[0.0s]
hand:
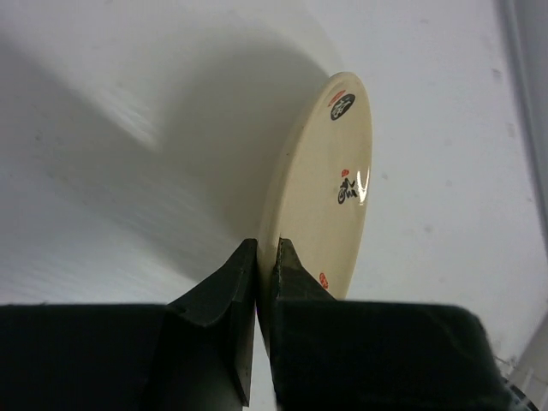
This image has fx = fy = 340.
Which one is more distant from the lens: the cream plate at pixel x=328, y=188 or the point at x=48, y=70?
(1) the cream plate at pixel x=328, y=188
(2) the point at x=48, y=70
(1)
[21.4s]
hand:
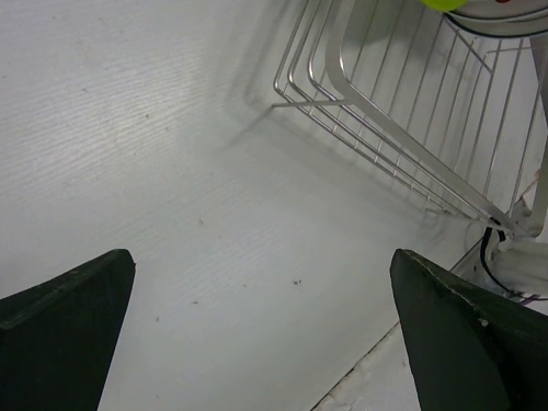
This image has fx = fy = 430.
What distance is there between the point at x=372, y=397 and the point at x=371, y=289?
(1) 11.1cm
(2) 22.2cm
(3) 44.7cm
(1)
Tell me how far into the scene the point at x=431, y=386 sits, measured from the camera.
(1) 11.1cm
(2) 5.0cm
(1)
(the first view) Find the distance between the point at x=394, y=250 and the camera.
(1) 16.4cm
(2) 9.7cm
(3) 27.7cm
(3)
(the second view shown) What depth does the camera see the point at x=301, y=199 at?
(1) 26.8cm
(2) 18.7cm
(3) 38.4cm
(3)
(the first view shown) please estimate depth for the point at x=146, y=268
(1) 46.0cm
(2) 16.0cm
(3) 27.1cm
(2)
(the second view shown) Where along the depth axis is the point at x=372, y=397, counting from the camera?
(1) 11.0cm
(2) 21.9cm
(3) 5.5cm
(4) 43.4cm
(4)
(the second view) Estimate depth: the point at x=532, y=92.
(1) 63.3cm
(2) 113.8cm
(1)
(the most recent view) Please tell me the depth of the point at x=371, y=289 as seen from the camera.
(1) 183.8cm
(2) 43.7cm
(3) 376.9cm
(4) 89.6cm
(2)
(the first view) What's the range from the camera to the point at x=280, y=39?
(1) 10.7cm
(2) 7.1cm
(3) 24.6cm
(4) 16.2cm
(4)
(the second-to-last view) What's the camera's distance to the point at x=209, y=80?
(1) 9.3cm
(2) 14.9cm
(2)
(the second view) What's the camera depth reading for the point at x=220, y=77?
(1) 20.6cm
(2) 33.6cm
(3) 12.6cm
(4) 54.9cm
(2)
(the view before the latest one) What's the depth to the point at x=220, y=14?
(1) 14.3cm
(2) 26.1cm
(1)
